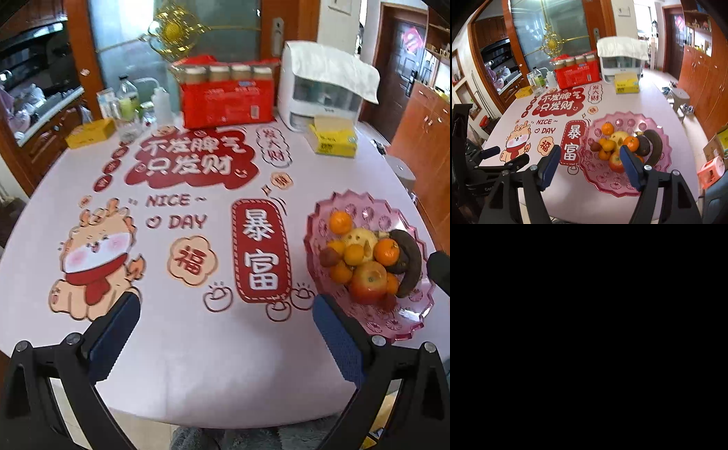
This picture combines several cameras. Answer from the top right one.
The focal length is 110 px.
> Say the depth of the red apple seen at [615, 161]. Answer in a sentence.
Along the camera's viewing axis, the red apple seen at [615, 161] is 257 millimeters out.
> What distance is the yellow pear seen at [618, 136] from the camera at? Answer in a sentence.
The distance between the lens and the yellow pear seen at [618, 136] is 301 millimeters.
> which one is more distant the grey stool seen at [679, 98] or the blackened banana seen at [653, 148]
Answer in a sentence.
For the grey stool seen at [679, 98] versus the blackened banana seen at [653, 148], the deeper object is the grey stool.
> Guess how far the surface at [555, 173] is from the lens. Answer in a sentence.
The z-distance from the camera to the surface at [555, 173] is 305 millimeters.
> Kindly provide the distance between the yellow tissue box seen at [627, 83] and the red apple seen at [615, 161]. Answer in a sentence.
A string stretched from the yellow tissue box seen at [627, 83] to the red apple seen at [615, 161] would measure 421 millimeters.
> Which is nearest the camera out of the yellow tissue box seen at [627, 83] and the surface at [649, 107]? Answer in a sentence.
Checking the yellow tissue box seen at [627, 83] against the surface at [649, 107], the one with less depth is the surface at [649, 107].
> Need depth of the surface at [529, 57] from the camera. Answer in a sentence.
The surface at [529, 57] lies at roughly 703 millimeters from the camera.
